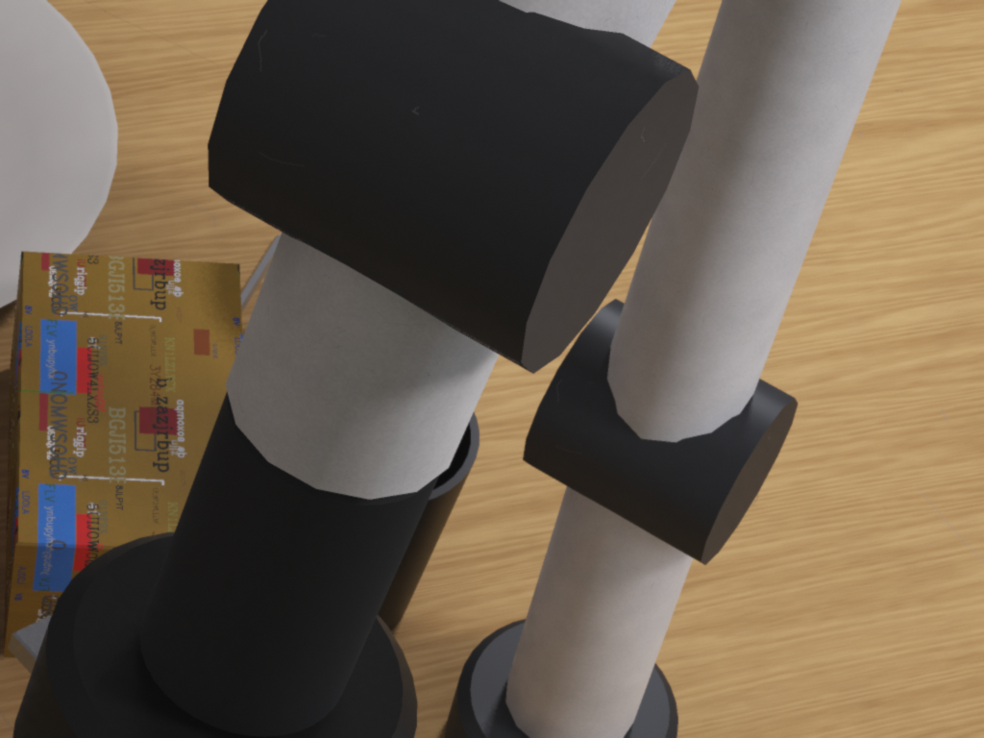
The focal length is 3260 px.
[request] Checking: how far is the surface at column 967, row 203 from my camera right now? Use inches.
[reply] 54.1 inches
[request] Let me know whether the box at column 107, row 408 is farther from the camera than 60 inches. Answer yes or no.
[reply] No
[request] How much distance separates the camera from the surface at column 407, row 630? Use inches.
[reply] 46.4 inches
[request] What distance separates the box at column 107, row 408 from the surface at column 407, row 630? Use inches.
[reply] 5.4 inches
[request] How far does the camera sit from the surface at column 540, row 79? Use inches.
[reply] 21.4 inches
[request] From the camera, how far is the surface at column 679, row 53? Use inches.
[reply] 55.3 inches
